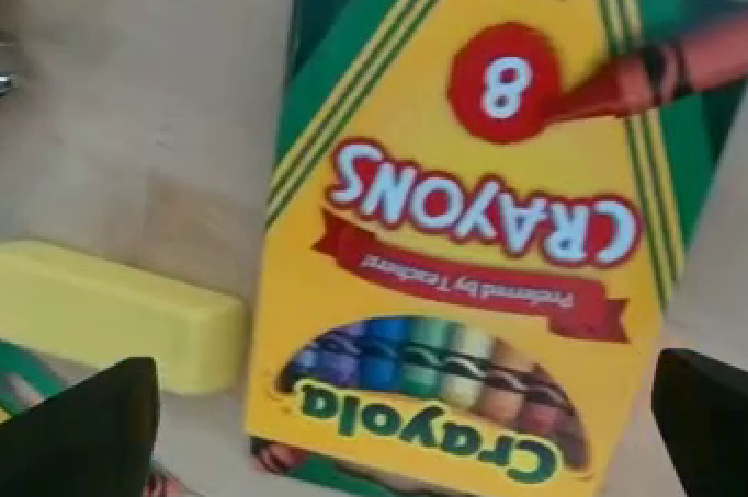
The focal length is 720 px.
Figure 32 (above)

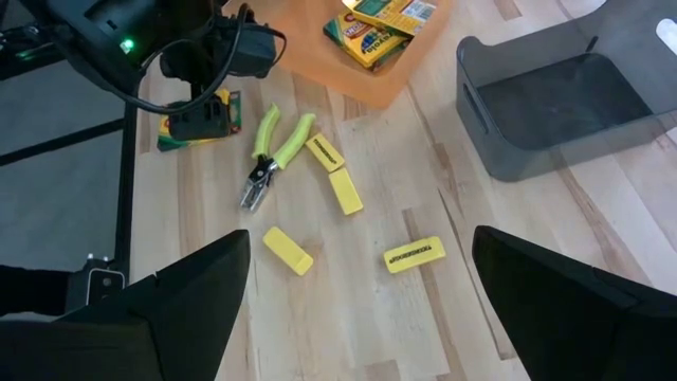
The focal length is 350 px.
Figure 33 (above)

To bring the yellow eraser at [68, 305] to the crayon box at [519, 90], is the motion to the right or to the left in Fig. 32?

right

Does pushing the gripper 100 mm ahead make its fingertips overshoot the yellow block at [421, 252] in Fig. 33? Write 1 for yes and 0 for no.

0

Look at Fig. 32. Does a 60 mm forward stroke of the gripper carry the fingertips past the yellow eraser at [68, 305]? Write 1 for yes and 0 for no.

1

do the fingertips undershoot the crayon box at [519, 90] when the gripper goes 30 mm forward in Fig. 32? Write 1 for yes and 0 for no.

0

